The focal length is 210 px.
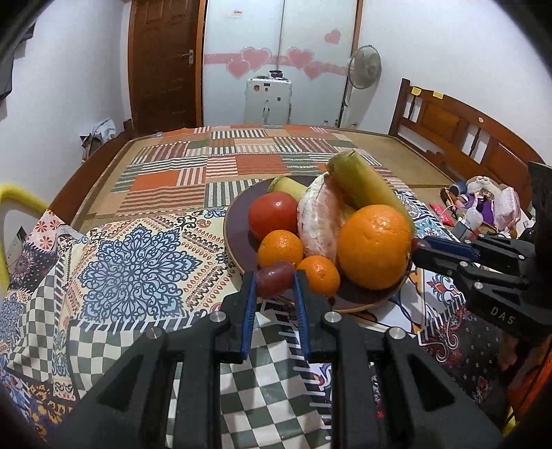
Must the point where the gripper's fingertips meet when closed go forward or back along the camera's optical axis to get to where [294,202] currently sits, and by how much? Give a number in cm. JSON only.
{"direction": "forward", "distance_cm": 5.3}

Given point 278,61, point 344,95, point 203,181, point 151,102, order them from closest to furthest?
point 203,181, point 278,61, point 344,95, point 151,102

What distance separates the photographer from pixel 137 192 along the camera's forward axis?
57.7 centimetres

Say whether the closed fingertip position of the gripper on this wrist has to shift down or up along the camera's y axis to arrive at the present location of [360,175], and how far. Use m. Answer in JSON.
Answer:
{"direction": "up", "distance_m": 0.076}

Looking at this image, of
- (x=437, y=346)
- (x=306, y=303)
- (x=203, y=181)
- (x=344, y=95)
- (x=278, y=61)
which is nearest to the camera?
(x=306, y=303)

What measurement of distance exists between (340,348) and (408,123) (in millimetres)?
1737

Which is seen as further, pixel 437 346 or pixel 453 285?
pixel 453 285

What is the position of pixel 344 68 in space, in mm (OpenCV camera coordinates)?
(704, -1589, 1688)

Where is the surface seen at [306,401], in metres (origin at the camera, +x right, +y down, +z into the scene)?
(0.020, 0.118, 0.102)

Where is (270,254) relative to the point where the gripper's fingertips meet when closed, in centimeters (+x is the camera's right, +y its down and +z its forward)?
(-0.4, -1.2, 2.0)

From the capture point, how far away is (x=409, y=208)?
0.954ft

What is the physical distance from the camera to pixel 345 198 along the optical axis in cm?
18.7

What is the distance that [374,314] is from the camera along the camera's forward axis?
15.6cm

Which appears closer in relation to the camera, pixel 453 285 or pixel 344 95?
pixel 453 285

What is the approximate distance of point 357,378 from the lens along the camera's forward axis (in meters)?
0.047

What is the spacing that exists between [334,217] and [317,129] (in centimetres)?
119.9

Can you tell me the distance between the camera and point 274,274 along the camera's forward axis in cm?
11.7

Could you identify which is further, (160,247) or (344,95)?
(344,95)

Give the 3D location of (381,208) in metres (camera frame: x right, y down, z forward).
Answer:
(0.076, -0.010, 0.142)

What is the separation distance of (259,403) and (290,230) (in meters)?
0.136

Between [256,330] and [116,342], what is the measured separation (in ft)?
0.391

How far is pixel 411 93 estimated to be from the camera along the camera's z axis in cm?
112.1

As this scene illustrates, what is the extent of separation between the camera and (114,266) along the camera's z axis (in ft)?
0.557

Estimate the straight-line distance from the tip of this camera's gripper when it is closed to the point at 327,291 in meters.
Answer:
0.036

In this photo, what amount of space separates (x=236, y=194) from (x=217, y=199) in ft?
0.186

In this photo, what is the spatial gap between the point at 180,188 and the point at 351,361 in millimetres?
659

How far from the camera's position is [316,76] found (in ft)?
5.615
